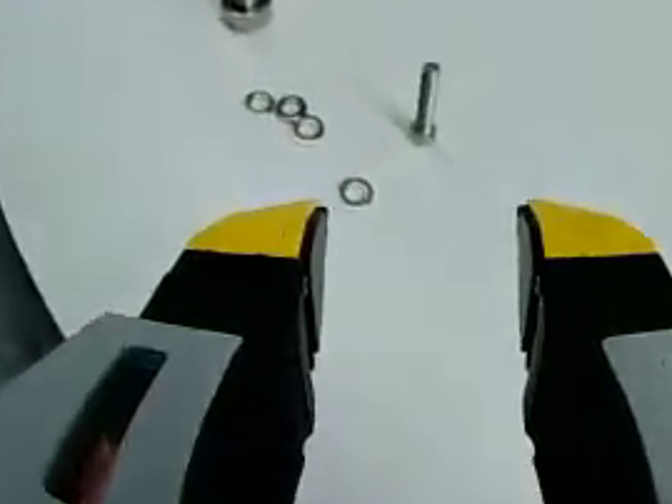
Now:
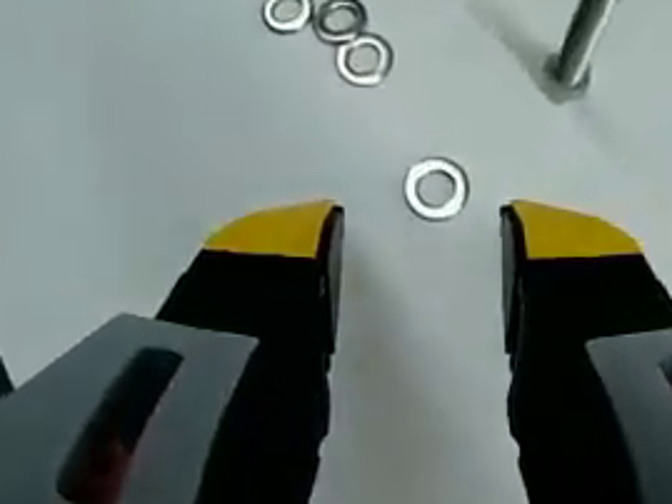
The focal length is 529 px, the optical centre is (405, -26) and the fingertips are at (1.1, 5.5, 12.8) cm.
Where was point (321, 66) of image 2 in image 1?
[279, 134]
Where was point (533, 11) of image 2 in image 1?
[403, 98]
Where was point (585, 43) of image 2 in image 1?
[428, 106]
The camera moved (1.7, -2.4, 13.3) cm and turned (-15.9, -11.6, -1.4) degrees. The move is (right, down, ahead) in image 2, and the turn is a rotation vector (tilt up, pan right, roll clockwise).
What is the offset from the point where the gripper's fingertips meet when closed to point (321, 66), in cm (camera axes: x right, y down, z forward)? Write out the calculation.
Match in image 1: (279, 134)
Lens distortion: too large to triangulate
Depth by eye ≈ 17.4 cm
Right of the camera = (x − centre x) × depth ÷ focal length = (321 − 405) × 17.4 ÷ 529 = -2.8 cm
Down from the camera = (y − centre y) × depth ÷ focal length = (66 − (-26)) × 17.4 ÷ 529 = 3.0 cm
Offset = (right, down, depth) − fingertips = (-2.8, 3.0, 17.4) − (1.1, 5.5, 12.8) = (-3.9, -2.5, 4.6) cm
Between the fingers? no
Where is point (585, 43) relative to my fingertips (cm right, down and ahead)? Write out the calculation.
Match in image 1: (428, 106)
Lens distortion: small
With the camera's turn undone = (428, 106) rotated by (15.9, 11.6, 1.4) degrees = (535, -40)
Parallax in y = -40 − 43 = -83 px
Pixels from centre = -40 − (-26) = -14 px
Depth = (focal length × move down − pixels from centre × move ahead) ÷ parallax = (529 × (-2.4) − (-14) × 13.3) ÷ (-83) = (-1269.6 − (-186.2)) ÷ (-83) = -1083.4 ÷ (-83) = 13.1 cm
Right of the camera ≈ 4.7 cm
Down from the camera ≈ 1.8 cm
Offset = (right, down, depth) − fingertips = (4.7, 1.8, 13.1) − (1.1, 5.5, 12.8) = (3.6, -3.7, 0.3) cm
Between the fingers? no
